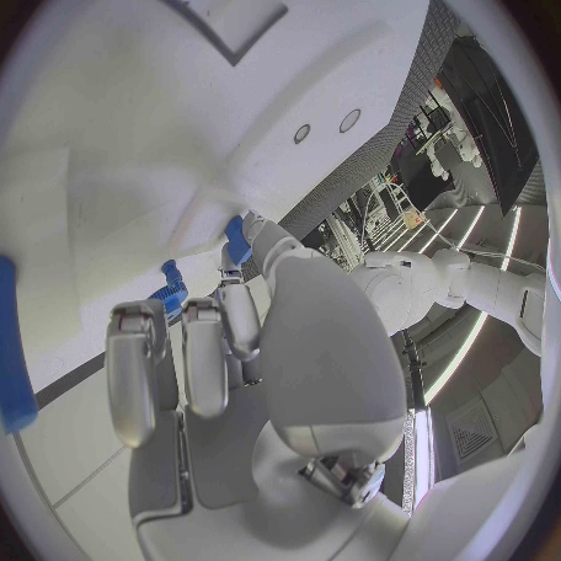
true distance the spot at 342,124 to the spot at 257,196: 9 cm
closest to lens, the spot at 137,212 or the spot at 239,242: the spot at 137,212
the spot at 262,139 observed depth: 8 cm
